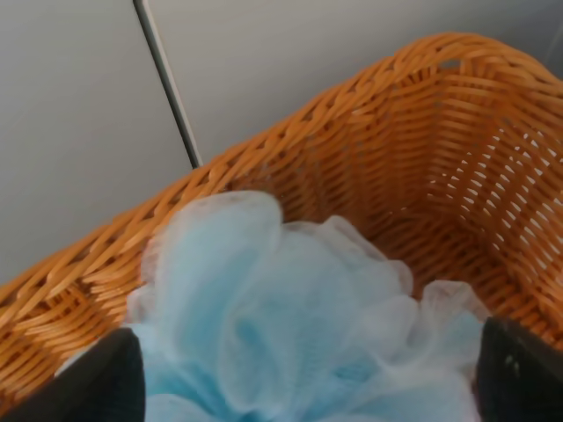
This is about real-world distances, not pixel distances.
Question: How far from the spot at pixel (87, 367) is the spot at pixel (545, 399)?
Answer: 83 mm.

Question: Give me the range from the camera to the spot at pixel (545, 399).
Answer: 93 mm.

Question: The spot at pixel (528, 385) from the spot at pixel (113, 345), distance?
Answer: 81 mm.

Question: Under 200 mm from the camera, the spot at pixel (528, 385)? (yes/no)
Answer: Yes.

